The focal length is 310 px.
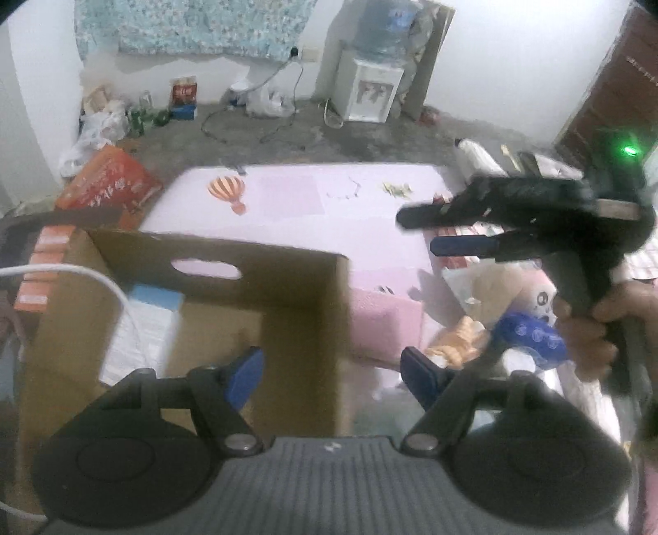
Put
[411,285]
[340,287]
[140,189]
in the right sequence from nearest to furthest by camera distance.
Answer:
[340,287] → [411,285] → [140,189]

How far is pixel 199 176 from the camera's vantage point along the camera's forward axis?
46.6 cm

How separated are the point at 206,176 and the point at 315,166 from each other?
193 mm

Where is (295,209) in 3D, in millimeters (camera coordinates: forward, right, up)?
(460, -58, 107)

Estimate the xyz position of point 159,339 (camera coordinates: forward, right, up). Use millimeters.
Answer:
(290, -188, -65)

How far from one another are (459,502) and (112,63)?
1898 millimetres

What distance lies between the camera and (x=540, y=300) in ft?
1.064

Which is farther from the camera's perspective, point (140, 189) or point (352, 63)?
point (352, 63)

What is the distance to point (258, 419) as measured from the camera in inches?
11.59

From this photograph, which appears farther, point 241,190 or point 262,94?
point 262,94

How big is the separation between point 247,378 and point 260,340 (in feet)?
0.765

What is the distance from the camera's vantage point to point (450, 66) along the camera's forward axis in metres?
1.428

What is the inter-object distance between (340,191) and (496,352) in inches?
13.63

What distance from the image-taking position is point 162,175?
1.060 metres

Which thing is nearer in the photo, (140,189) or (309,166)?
(309,166)

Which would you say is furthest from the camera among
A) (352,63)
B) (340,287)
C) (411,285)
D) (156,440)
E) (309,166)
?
(352,63)

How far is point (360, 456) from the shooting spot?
2.20 inches

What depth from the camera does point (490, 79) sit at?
1.519 m

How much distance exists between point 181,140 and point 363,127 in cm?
92.4

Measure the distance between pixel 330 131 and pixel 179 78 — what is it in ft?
2.905

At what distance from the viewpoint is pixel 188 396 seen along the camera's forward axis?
0.272ft

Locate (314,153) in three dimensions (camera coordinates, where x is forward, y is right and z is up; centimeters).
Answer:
(127.9, -8.5, 55.5)

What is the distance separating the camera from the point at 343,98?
1435mm
